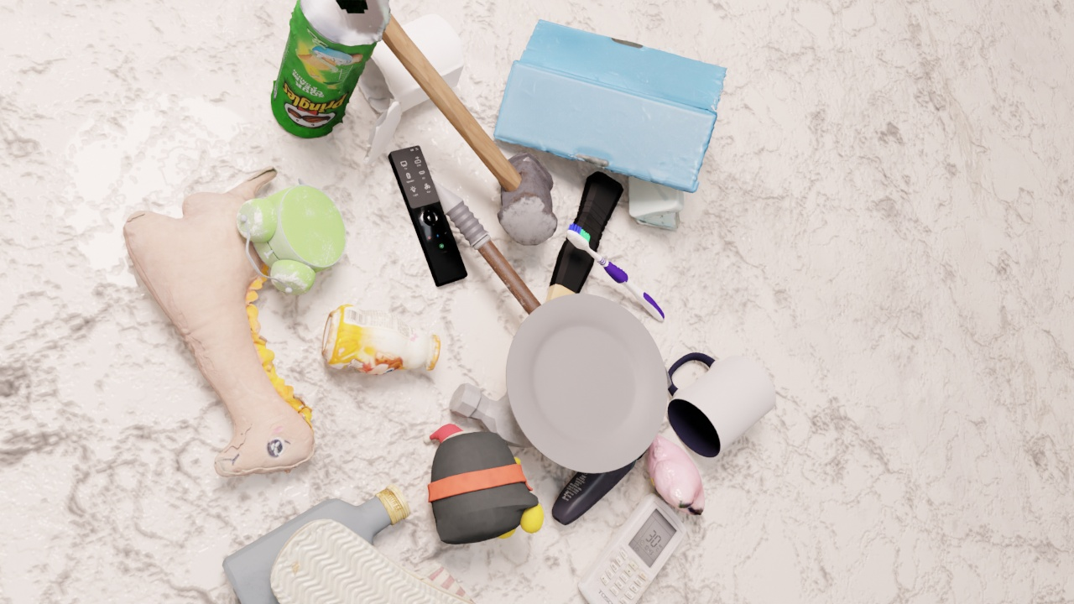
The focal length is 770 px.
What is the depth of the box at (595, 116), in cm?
84.8
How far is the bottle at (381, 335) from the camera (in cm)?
74.1
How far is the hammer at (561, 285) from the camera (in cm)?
84.3
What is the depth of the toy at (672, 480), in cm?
84.2
